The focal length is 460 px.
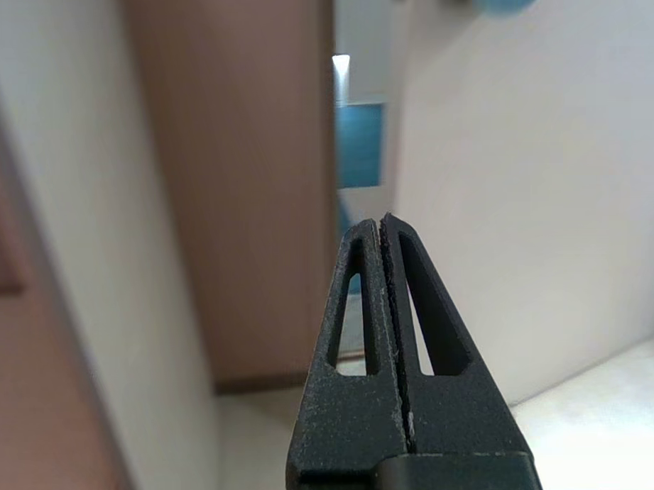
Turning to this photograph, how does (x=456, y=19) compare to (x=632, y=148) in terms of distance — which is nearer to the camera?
(x=456, y=19)

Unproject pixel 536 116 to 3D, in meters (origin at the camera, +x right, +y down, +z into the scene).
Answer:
(0.270, -0.166, 0.593)

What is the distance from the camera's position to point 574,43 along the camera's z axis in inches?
22.16

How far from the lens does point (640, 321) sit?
108.4cm

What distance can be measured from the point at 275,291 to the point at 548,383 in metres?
0.67

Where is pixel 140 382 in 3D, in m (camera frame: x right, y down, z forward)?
(-0.229, 0.169, 0.568)

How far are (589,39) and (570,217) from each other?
0.28m

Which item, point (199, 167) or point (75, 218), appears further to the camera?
point (199, 167)

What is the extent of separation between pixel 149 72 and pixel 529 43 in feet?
1.83

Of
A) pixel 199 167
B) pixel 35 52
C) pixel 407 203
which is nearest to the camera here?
pixel 35 52

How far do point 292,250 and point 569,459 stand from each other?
0.70 m

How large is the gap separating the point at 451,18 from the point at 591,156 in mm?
342

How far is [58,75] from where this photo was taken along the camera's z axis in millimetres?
445

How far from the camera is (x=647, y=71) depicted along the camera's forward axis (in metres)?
0.64

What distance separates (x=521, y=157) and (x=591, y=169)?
0.530 feet

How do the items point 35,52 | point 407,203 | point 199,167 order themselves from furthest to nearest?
point 199,167 > point 407,203 > point 35,52

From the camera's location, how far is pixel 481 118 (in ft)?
1.83

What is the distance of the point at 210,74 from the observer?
0.78 m

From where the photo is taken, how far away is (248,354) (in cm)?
110.5

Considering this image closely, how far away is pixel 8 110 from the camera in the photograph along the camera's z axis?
1.172 feet

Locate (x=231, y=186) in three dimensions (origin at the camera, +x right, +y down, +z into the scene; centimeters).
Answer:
(-17.9, -10.9, 86.7)

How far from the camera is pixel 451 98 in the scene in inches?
20.99

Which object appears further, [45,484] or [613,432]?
[613,432]
